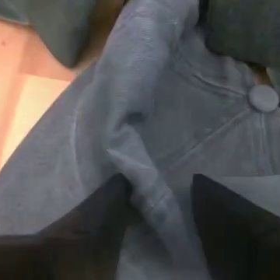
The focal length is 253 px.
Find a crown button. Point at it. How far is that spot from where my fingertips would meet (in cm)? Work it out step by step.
Where the fingertips would meet: pixel (163, 184), depth: about 10.9 cm
Crown button: pixel (264, 98), depth: about 15.2 cm
Forward = object depth - fingertip depth = 15.2 - 10.9 = 4.3 cm
Right of the fingertips: about 6.6 cm
Down from the fingertips: about -4.5 cm
Total distance = sqrt(forward^2 + right^2 + down^2) = sqrt(4.3^2 + 6.6^2 + (-4.5)^2) = 9.1 cm
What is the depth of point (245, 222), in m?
0.066
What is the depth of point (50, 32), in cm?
16.6
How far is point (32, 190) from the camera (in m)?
0.118
